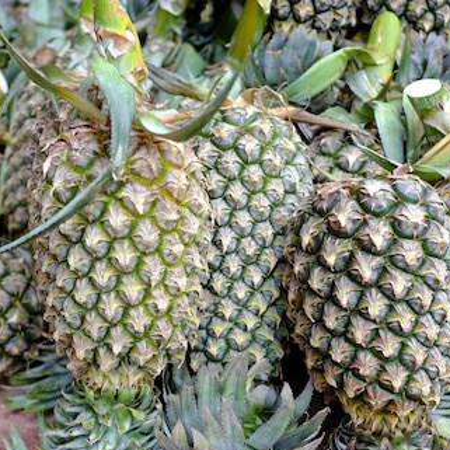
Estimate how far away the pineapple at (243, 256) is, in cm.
82.3
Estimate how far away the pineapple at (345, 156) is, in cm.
88.2
